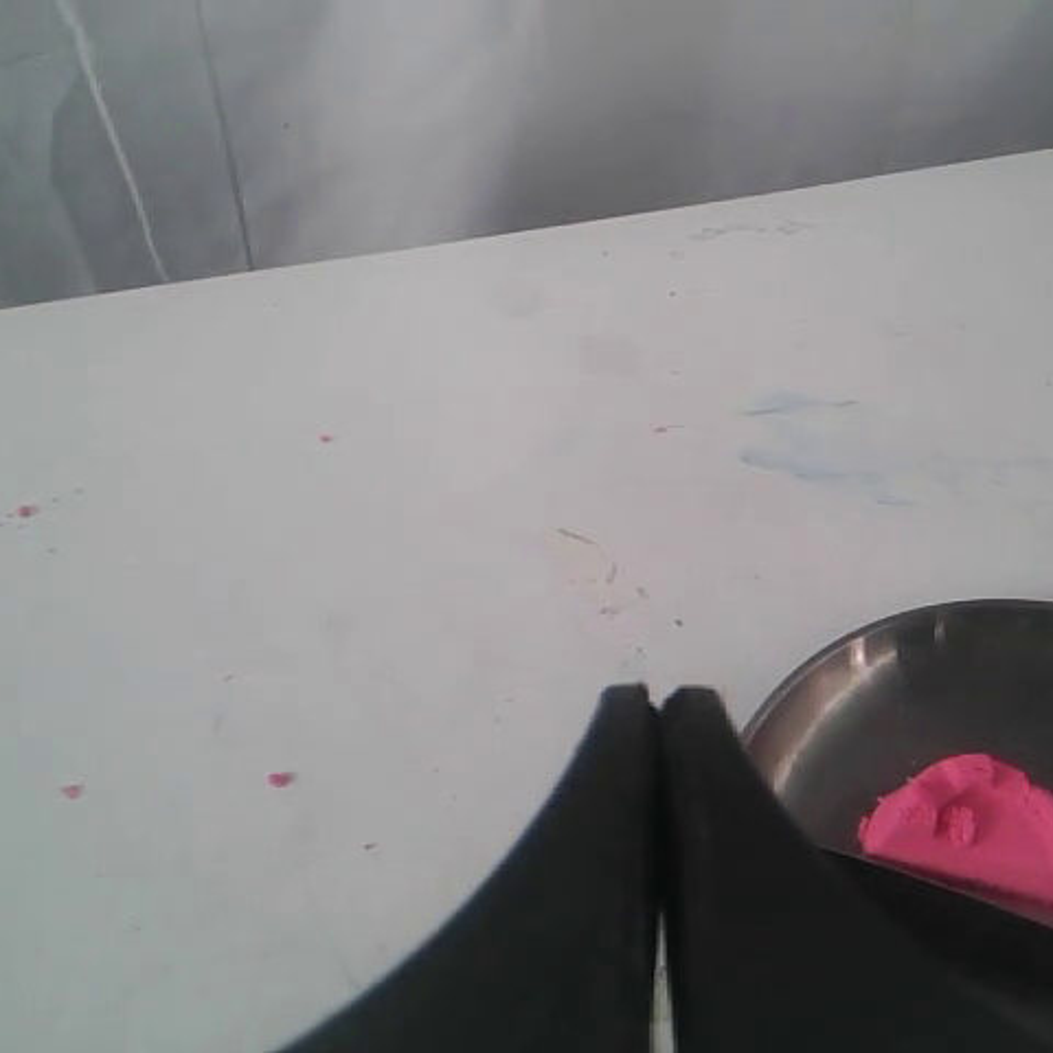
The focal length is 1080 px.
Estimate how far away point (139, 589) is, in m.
0.395
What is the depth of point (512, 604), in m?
0.404
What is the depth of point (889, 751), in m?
0.368
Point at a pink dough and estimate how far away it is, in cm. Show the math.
Location: (968, 821)
Edges: (966, 884), (1006, 763)
Apparent size = √((1006 - 966)² + (884 - 763)²) = 127 px
True size ≈ 4.0 cm
Depth = focal length · true size / apparent size = 1080 · 4.0 / 127 = 34.0 cm
